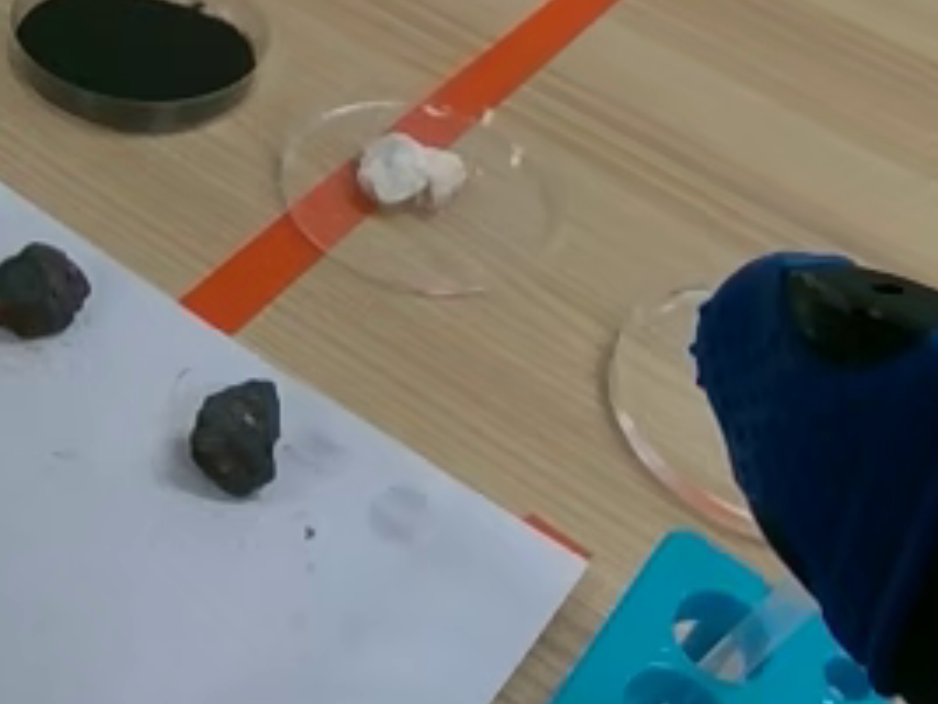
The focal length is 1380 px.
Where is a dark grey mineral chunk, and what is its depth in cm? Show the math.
Position in the image: (239, 422)
Opposite edges: (234, 390), (234, 495)
Apparent size = 495 - 390 = 105 px
Real size ~ 2.7 cm
Distance = focal length * real size / apparent size = 1380 * 2.7 / 105 = 35.5 cm
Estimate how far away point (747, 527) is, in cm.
37.1
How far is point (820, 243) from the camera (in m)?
0.46
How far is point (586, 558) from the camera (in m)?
0.36
